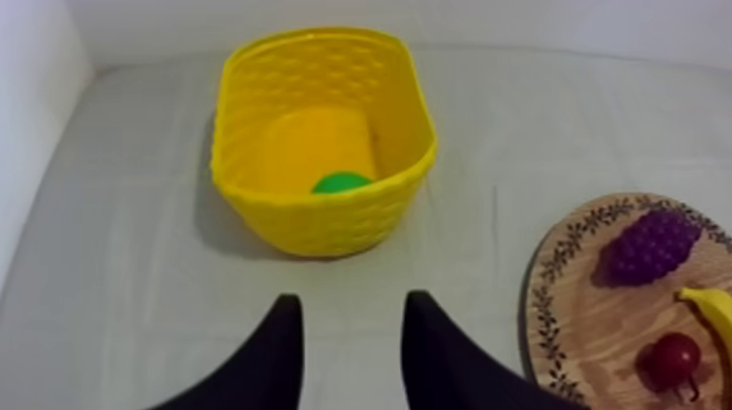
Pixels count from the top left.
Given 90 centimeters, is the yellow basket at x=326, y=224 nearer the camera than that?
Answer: yes
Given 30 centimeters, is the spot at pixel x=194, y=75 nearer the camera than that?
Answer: no
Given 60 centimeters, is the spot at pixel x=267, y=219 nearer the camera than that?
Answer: yes
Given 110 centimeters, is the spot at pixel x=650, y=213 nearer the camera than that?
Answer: yes
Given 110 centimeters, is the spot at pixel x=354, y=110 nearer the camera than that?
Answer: yes
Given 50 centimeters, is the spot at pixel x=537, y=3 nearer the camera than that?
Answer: no
